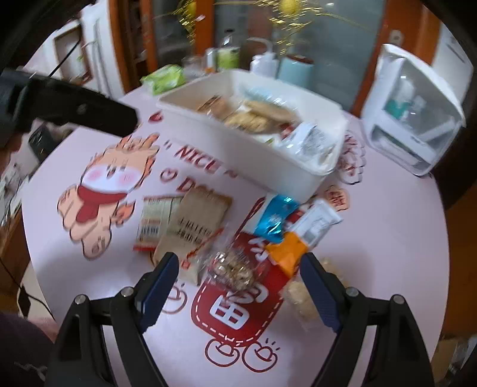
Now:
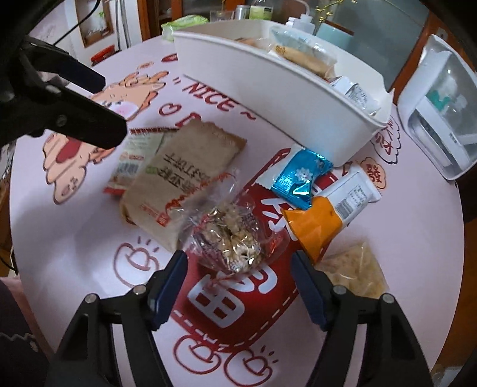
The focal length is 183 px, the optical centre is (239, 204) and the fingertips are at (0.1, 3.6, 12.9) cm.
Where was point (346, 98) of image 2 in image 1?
[298, 158]
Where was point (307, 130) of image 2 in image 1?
[275, 181]
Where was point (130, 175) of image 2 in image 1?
[153, 236]
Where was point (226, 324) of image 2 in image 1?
[238, 326]
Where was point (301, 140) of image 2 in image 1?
[273, 187]
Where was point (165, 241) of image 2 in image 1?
[189, 279]
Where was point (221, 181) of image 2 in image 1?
[220, 233]
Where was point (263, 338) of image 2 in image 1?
[265, 333]
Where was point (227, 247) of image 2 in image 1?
[230, 276]
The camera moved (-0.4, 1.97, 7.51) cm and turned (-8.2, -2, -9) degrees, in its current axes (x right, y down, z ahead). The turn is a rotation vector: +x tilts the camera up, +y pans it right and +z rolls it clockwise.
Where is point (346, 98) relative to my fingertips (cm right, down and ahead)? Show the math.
Same point in image 1: (298, 158)
Lens distortion: too large to triangulate
Estimated depth ≈ 11.0 cm
Right of the camera ≈ 8.6 cm
Down from the camera ≈ -8.6 cm
From the fingertips = (right, down, depth) − fingertips = (8.6, -8.6, 11.0) − (0.1, 3.6, 12.9) = (8.5, -12.2, -1.9) cm
Between the fingers? no
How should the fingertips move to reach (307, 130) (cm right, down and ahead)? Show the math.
Same point in image 1: (275, 181)
Lens distortion: too large to triangulate
Estimated depth ≈ 17.0 cm
Right of the camera ≈ 7.1 cm
Down from the camera ≈ -7.8 cm
From the fingertips = (right, down, depth) − fingertips = (7.1, -7.8, 17.0) − (0.1, 3.6, 12.9) = (7.0, -11.4, 4.1) cm
Between the fingers? no
